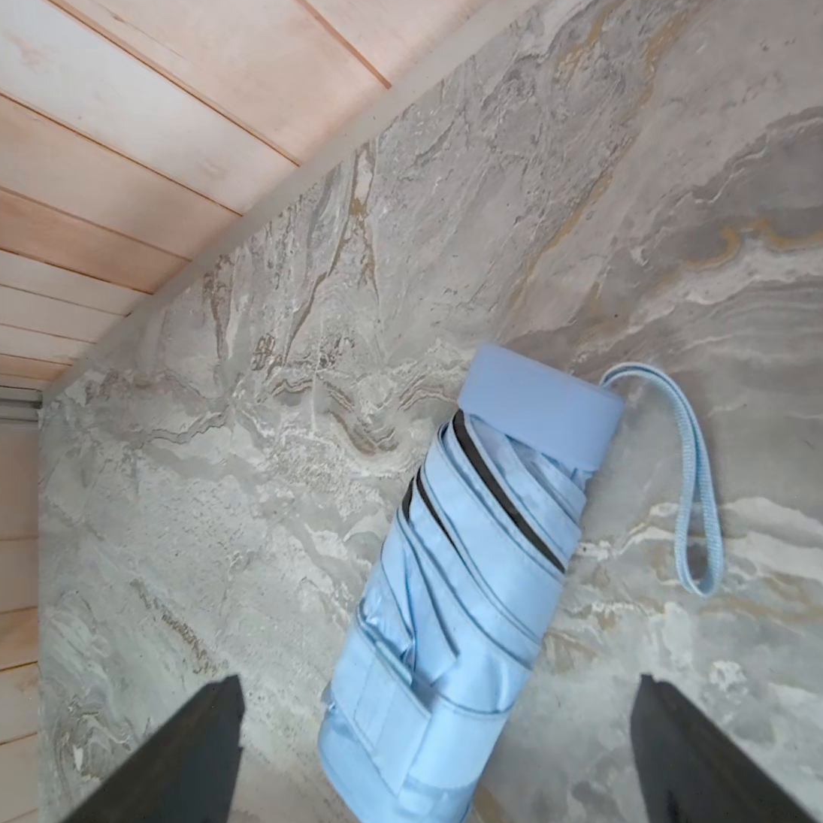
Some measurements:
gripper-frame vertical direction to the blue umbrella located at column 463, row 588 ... down
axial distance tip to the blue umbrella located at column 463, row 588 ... 0.056 m
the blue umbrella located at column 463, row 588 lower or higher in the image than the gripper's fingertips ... higher
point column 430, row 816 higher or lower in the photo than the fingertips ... lower
